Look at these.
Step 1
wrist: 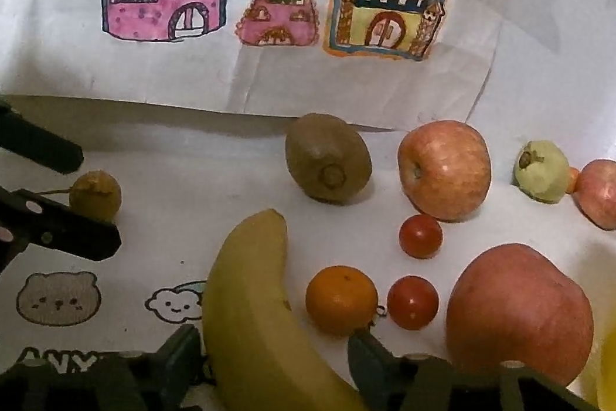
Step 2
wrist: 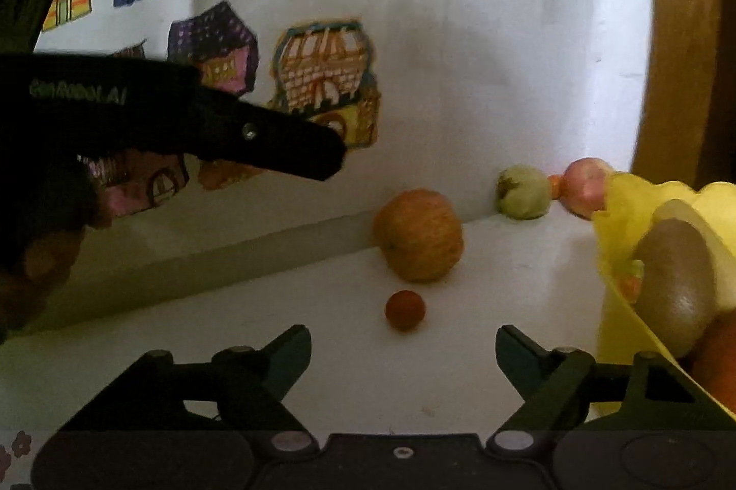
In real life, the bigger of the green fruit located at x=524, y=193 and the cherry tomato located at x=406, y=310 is the green fruit.
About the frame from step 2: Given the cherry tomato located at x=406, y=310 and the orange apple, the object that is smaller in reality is the cherry tomato.
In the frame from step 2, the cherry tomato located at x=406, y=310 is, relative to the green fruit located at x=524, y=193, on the left.
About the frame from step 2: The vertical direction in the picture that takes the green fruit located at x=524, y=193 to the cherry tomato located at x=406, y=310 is down.
